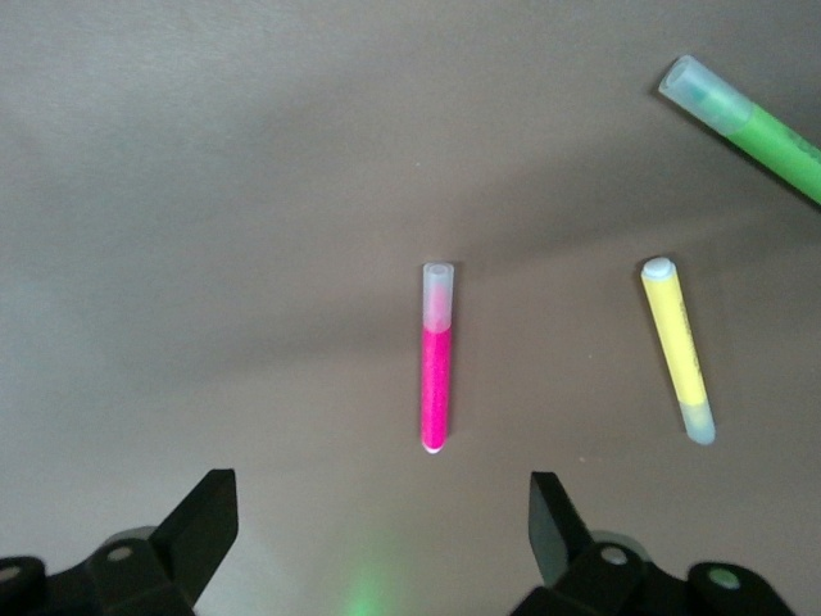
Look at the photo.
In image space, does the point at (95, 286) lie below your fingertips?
No.
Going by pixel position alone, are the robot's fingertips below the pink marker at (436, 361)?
Yes.
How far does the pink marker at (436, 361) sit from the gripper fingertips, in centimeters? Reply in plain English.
Close to 12.1 cm.
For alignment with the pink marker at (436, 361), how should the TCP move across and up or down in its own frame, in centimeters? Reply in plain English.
It's 2.3 cm to the right and 2.6 cm up in the gripper's frame.
